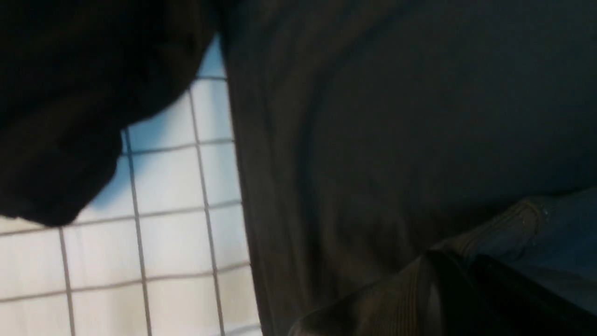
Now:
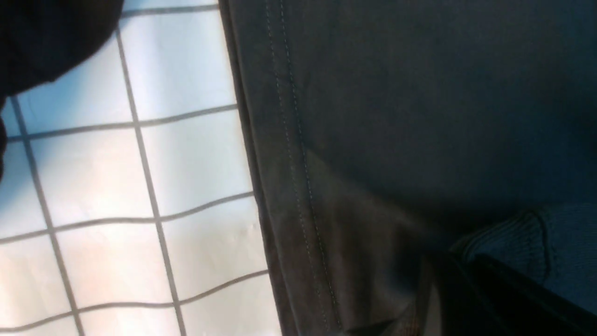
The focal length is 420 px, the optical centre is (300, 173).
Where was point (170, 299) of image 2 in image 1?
[210, 270]
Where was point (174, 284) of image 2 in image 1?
[215, 258]
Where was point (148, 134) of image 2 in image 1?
[203, 154]
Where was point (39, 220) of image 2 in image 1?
[130, 209]
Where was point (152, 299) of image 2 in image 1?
[198, 270]
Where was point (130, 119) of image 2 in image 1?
[193, 145]
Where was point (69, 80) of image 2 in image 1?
[159, 121]
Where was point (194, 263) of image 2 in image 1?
[227, 245]
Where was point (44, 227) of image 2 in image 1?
[132, 214]
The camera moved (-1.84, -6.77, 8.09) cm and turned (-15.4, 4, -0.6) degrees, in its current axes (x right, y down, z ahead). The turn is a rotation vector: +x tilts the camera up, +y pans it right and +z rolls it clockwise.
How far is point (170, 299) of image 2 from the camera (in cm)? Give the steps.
Match in image 1: (210, 270)
Lens distortion: small
Corrected for the turn = (210, 270) rotated by (15.4, -4, 0.6) degrees = (181, 155)
Parallax in y = 155 - 299 = -144 px
Pixels from centre = 155 - 173 = -18 px
Depth = (focal length × move down - pixels from centre × move ahead) / parallax = (420 × (-6.77) - (-18) × 8.09) / (-144) = (-2843.4 - (-145.62)) / (-144) = -2697.78 / (-144) = 18.7 cm
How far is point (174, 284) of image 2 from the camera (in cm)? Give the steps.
Match in image 1: (215, 258)
Lens distortion: small
Corrected for the turn = (215, 258) rotated by (15.4, -4, 0.6) degrees = (185, 143)
Parallax in y = 143 - 284 = -141 px
Pixels from centre = 143 - 173 = -30 px
Depth = (focal length × move down - pixels from centre × move ahead) / parallax = (420 × (-6.77) - (-30) × 8.09) / (-141) = (-2843.4 - (-242.7)) / (-141) = -2600.7 / (-141) = 18.4 cm
